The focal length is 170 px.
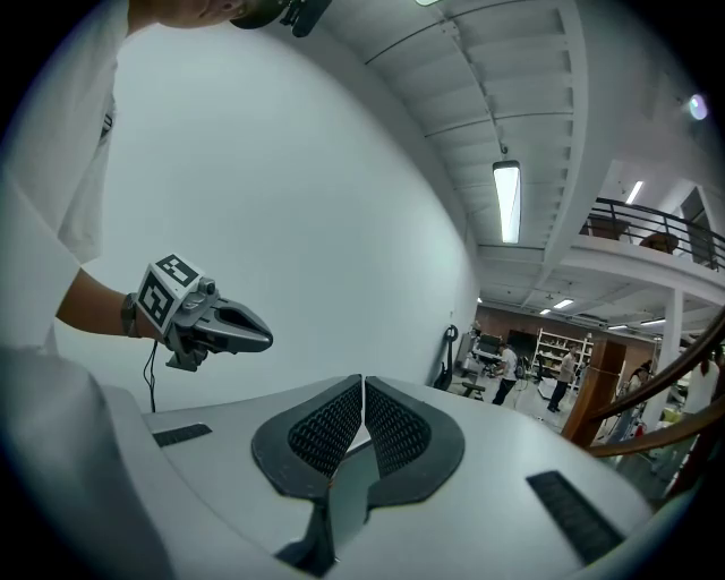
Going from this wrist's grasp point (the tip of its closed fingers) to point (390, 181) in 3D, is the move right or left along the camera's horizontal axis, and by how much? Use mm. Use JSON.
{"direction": "right", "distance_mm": 155}

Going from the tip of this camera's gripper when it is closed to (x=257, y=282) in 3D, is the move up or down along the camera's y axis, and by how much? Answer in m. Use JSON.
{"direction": "up", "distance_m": 0.080}

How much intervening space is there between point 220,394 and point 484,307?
6123 millimetres

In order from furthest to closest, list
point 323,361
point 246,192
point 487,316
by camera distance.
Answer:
point 487,316 > point 323,361 > point 246,192

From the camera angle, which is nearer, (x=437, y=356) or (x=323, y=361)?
(x=323, y=361)

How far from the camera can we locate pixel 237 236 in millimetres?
437

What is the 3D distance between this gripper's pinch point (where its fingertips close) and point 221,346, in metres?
0.196

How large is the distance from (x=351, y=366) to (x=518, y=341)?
5.747 meters

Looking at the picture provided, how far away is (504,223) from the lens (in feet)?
4.409

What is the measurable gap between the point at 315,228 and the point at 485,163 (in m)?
1.650

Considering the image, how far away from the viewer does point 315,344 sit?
2.291 ft

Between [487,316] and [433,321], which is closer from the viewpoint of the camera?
[433,321]

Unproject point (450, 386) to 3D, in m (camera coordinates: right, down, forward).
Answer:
(0.956, 1.066, 1.633)

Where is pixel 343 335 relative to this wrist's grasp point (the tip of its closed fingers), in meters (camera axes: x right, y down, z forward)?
(-0.090, 0.164, 0.697)

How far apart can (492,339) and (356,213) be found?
5.635 meters

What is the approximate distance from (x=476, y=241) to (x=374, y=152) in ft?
8.614

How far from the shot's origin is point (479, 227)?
2.168 meters

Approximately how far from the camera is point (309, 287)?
0.641 meters

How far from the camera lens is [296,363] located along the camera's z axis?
0.642m

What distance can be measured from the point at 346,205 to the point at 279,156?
0.327 metres

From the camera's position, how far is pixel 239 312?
22.5cm

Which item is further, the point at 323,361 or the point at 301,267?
the point at 323,361

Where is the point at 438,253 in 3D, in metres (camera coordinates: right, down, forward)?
(0.672, -0.338, 1.442)

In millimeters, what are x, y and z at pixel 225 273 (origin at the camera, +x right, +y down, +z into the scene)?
(-415, -52, 431)

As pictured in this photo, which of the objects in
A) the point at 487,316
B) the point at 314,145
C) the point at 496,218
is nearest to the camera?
the point at 314,145

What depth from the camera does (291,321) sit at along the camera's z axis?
609mm

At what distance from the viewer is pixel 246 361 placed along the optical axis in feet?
1.644
